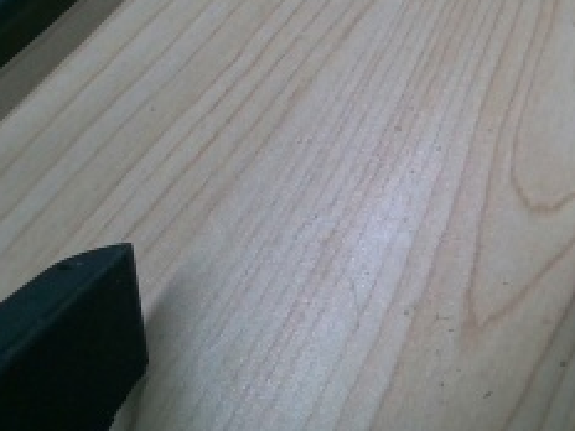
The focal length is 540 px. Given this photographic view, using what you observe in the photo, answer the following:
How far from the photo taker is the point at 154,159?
0.14 m

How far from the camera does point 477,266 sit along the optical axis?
0.12 m

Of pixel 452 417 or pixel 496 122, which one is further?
pixel 496 122

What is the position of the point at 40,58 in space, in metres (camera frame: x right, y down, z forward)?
(-0.069, -0.044, 0.160)

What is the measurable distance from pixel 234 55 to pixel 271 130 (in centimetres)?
2.8

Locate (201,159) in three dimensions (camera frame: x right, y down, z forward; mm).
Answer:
(-21, -14, 138)

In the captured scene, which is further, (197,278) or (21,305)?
(197,278)

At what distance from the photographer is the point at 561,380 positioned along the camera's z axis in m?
0.10

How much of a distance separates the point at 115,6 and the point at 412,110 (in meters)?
0.10

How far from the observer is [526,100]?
13.8 centimetres

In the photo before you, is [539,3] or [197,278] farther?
[539,3]

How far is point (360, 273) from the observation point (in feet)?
0.39

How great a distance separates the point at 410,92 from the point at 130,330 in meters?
0.09

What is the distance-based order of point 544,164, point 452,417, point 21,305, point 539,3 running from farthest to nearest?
point 539,3 → point 544,164 → point 452,417 → point 21,305

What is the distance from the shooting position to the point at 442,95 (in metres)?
0.14

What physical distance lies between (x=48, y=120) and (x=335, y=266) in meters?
0.09

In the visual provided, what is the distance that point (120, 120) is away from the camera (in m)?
0.15

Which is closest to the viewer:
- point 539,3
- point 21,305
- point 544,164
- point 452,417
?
point 21,305

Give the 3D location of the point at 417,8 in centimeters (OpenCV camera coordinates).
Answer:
(3.9, -6.1, 15.7)

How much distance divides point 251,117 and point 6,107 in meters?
0.07

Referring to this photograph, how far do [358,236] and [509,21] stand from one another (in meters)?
0.08

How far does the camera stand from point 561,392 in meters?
0.10

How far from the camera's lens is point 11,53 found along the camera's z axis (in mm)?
159
